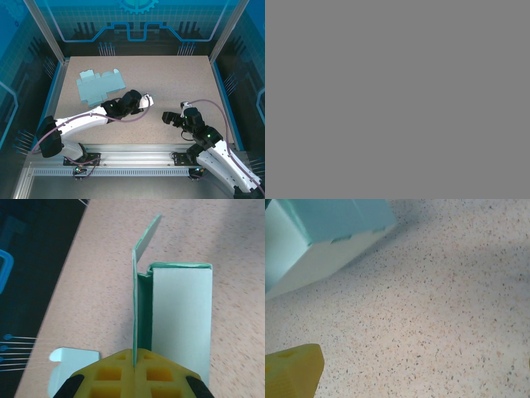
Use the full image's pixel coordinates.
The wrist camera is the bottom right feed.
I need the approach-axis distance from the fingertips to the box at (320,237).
About 79 millimeters.
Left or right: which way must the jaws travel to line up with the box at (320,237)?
For the box at (320,237), it's left.
